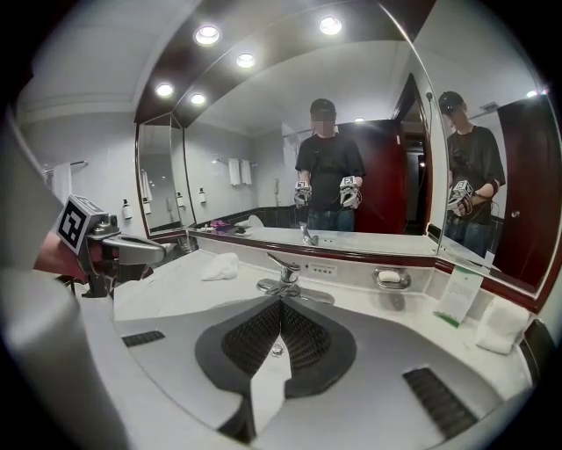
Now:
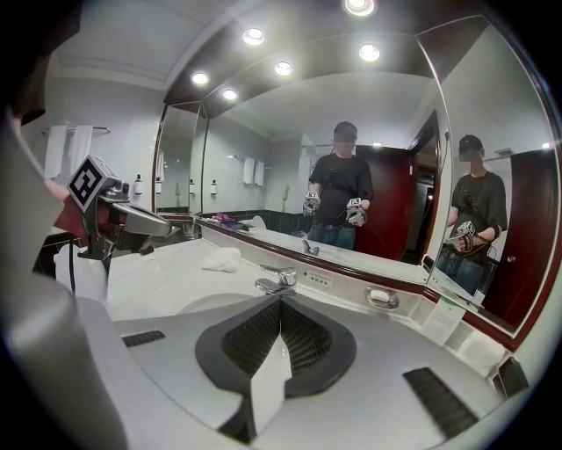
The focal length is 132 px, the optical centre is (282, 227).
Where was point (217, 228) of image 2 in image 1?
[212, 237]
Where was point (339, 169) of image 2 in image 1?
[324, 150]
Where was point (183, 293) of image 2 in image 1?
[186, 309]
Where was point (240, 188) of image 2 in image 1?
[229, 191]
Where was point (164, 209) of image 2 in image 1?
[158, 228]
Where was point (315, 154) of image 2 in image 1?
[298, 141]
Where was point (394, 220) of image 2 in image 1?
[391, 193]
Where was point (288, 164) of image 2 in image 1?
[273, 157]
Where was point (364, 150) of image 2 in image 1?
[347, 128]
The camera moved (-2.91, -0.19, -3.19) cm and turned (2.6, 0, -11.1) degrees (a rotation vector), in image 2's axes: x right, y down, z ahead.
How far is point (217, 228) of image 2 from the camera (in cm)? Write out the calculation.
Same point in image 1: (212, 237)
Lens distortion: small
With the camera's turn undone = (212, 237) rotated by (-2.6, 0, 11.1) degrees = (211, 229)
Disparity in x = 211 - 217 = -6 px, too small to triangulate
Estimated depth ~ 75.6 cm
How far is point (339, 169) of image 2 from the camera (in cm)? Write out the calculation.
Same point in image 1: (324, 150)
Lens distortion: too large to triangulate
Estimated depth ~ 93.7 cm
